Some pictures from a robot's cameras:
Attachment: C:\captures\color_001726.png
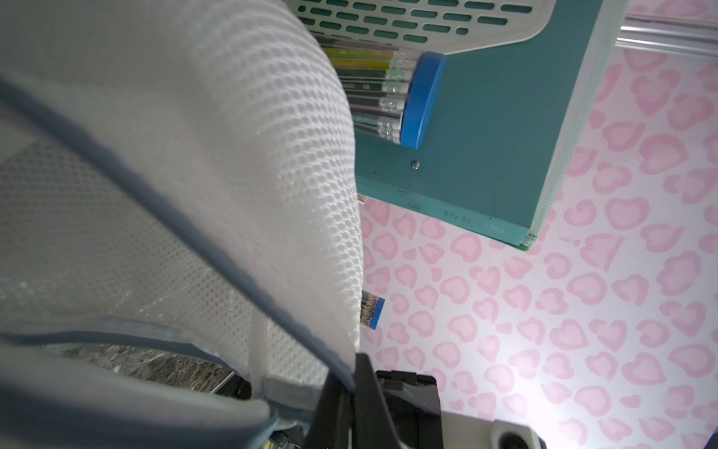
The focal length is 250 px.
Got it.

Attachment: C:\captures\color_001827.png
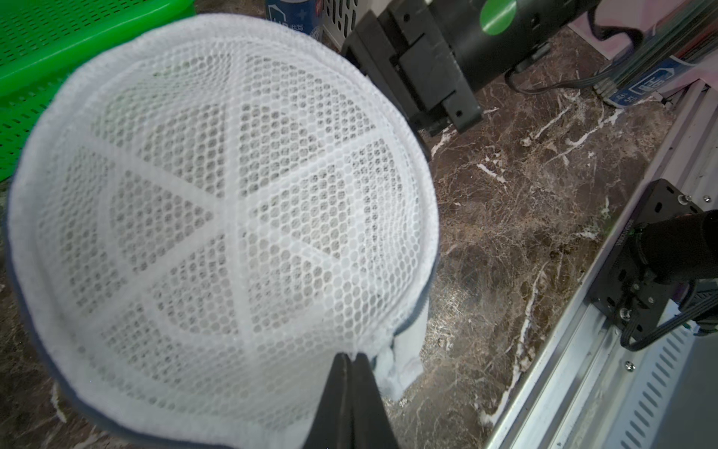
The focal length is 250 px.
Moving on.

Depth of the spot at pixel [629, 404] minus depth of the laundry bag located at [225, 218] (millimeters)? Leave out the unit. 160
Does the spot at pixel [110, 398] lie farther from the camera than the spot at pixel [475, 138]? No.
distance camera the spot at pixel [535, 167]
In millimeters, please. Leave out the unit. 321
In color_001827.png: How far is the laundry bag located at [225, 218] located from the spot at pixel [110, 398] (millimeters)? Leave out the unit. 68
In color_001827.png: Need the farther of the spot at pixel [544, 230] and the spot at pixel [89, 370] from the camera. spot at pixel [544, 230]
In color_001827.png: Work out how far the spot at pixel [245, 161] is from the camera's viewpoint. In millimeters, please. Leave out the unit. 104
